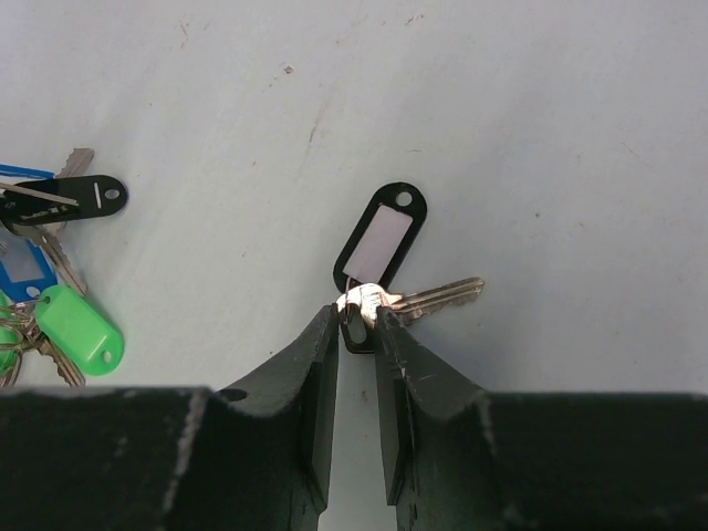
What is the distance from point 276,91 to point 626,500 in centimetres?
20.3

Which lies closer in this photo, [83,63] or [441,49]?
[441,49]

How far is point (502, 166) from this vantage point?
0.530ft

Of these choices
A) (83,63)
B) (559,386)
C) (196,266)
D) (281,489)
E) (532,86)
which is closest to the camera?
(281,489)

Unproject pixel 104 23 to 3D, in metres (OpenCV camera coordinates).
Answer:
(-0.145, -0.139, 0.243)

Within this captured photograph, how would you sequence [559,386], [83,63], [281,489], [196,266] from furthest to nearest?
[83,63] → [196,266] → [559,386] → [281,489]

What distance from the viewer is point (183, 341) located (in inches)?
7.10

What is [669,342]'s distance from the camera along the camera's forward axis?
0.439ft

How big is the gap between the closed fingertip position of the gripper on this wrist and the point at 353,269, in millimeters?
24

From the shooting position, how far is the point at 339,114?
0.186 metres

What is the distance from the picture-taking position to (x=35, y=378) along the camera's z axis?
196mm

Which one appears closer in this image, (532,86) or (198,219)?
(532,86)

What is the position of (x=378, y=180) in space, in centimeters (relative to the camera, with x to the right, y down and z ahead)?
(0.8, -3.5, 17.4)

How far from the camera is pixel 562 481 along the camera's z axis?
0.099 feet

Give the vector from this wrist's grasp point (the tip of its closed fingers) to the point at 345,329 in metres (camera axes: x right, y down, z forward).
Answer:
(-0.004, 0.005, 0.009)

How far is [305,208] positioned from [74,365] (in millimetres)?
125

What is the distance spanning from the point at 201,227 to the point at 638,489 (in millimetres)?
187

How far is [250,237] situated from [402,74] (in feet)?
0.310

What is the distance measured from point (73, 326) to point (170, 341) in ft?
0.156

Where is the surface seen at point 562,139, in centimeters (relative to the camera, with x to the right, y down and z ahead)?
(7.5, -4.7, 15.8)

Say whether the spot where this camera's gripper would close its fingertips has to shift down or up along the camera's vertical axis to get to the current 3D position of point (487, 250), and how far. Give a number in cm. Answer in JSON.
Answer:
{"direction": "up", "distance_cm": 2.3}

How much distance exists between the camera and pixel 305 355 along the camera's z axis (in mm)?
100

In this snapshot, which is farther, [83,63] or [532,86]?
[83,63]

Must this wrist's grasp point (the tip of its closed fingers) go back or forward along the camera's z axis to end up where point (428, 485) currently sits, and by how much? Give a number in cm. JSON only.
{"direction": "back", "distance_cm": 8.9}

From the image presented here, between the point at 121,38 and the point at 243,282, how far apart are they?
0.167 meters

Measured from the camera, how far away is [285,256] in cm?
17.7

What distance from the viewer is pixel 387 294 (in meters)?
0.158
